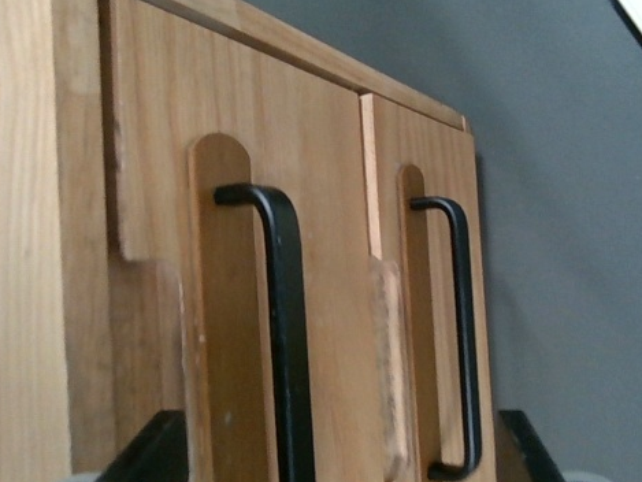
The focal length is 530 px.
(1) How far is the thin black bar handle at (282, 362) from where the picture was taken?
A) 116 millimeters
B) 185 millimeters
Solution: B
(2) How far is pixel (419, 452) from where the picture was taken?
A) 153 millimeters
B) 292 millimeters
C) 559 millimeters
D) 80 millimeters
Solution: B
(3) How far is pixel (152, 459) from where the picture was taken?
A) 123 millimeters
B) 186 millimeters
Solution: A
(4) How far is pixel (104, 229) from where the picture was taken?
A) 172 millimeters
B) 105 millimeters
C) 461 millimeters
D) 281 millimeters
Solution: A
(5) How far is pixel (371, 199) from where the picture was taken?
A) 184 millimeters
B) 449 millimeters
C) 287 millimeters
Solution: C
(6) How far is pixel (125, 234) from where the picture was taken?
A) 301 millimeters
B) 516 millimeters
C) 176 millimeters
Solution: C
(7) How far would I have to move to get from pixel (104, 229) to the thin black bar handle at (282, 362) in a straight line?
A) 142 millimeters
B) 72 millimeters
Solution: B
